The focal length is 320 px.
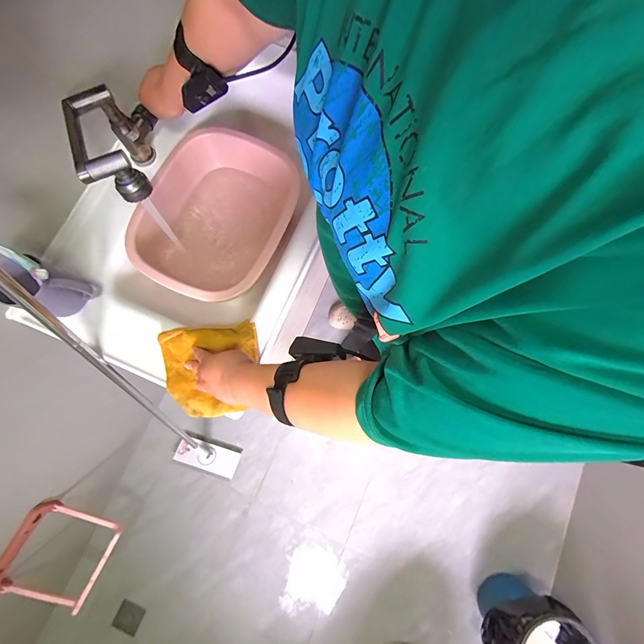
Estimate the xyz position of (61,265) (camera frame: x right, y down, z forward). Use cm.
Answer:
(-50.4, -10.9, 62.3)

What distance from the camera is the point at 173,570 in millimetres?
1218

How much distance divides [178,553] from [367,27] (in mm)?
1589

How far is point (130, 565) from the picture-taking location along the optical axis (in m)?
1.233

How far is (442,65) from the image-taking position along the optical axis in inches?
6.00

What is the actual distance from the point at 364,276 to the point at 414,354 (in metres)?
0.069

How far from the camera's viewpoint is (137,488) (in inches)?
50.54

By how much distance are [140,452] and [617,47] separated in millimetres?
1579

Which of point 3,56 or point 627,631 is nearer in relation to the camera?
point 3,56

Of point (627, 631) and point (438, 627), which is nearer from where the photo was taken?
point (627, 631)

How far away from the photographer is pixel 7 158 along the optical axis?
489 mm

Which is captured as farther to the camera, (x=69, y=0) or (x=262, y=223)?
(x=262, y=223)

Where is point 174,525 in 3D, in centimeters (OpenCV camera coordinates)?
(-57.2, 78.9, 124.6)

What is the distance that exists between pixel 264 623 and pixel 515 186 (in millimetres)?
1570

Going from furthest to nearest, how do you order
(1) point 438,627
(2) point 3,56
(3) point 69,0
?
(1) point 438,627 > (3) point 69,0 > (2) point 3,56

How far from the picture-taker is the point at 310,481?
128.3cm

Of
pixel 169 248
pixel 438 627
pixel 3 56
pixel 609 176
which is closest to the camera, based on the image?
pixel 609 176

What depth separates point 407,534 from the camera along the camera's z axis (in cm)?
123.4

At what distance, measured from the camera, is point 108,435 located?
109.9cm

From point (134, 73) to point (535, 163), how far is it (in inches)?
34.03

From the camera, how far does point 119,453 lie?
1190 millimetres

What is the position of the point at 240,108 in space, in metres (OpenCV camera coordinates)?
(-0.191, -0.497, 0.749)

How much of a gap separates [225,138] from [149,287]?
14.52 inches
